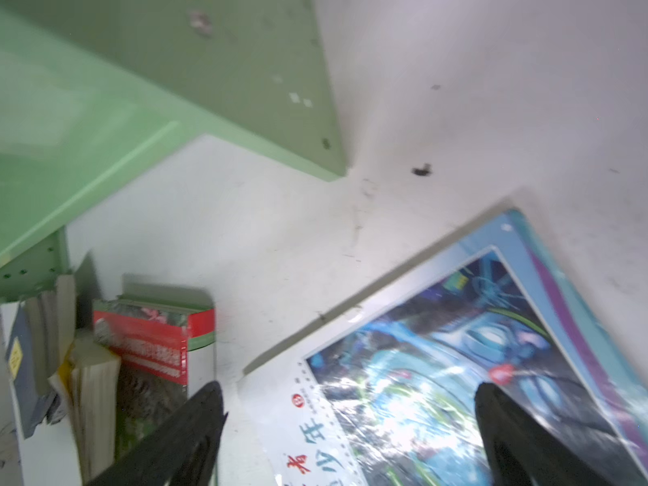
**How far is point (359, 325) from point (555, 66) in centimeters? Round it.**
Around 19 centimetres.

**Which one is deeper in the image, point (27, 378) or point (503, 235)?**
Point (27, 378).

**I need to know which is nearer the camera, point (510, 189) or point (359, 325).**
Point (510, 189) is the nearer one.

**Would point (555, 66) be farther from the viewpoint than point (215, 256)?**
no

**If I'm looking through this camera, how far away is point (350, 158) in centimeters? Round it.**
Roughly 21 centimetres from the viewpoint.

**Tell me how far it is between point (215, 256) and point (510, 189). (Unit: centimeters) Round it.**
About 26 centimetres, straight-line.

